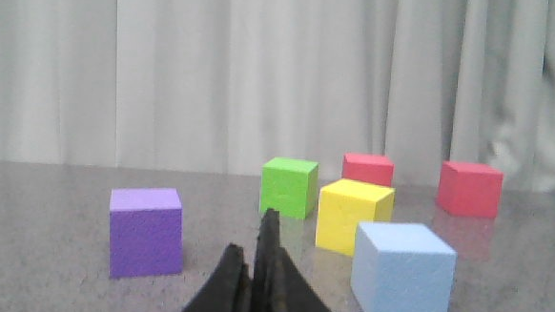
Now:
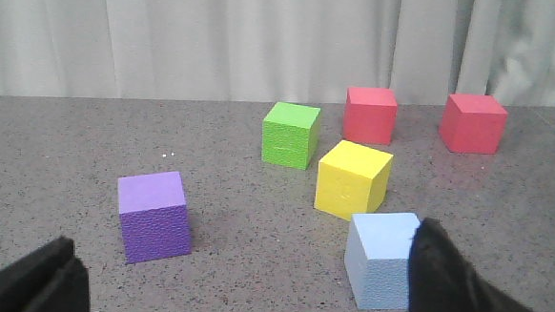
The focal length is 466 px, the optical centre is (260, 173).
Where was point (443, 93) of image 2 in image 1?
[436, 172]
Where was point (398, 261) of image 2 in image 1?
[411, 256]
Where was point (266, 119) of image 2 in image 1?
[265, 166]
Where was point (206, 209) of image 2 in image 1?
[200, 242]
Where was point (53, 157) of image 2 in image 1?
[43, 201]
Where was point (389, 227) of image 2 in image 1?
[398, 233]
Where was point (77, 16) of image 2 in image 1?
[87, 85]
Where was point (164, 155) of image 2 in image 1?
hidden
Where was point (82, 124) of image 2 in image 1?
[76, 180]
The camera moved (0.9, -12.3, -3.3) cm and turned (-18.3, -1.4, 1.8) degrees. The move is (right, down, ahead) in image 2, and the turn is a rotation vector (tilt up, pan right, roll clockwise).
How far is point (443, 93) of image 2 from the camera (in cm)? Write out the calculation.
Same point in image 1: (436, 172)
Lens distortion: small
With the camera's turn undone = (436, 172) rotated by (18.3, 1.4, -1.8) degrees = (457, 11)
Shift in y = 11 - 93 = -82 px
Pixels from centre = 11 - 173 = -162 px
Depth = (focal length · move down - pixels from centre · move ahead) / shift = (466 · (-12.3) - (-162) · (-3.3)) / (-82) = (-5731.8 - 534.6) / (-82) = -6266.4 / (-82) = 76.4 cm
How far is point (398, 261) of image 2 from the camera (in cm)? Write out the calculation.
Same point in image 1: (411, 256)
Lens distortion: small
With the camera's turn undone = (411, 256) rotated by (18.3, 1.4, -1.8) degrees = (423, 101)
Shift in y = 101 - 261 = -160 px
Pixels from centre = 101 - 173 = -72 px
Depth = (focal length · move down - pixels from centre · move ahead) / shift = (466 · (-12.3) - (-72) · (-3.3)) / (-160) = (-5731.8 - 237.6) / (-160) = -5969.4 / (-160) = 37.3 cm
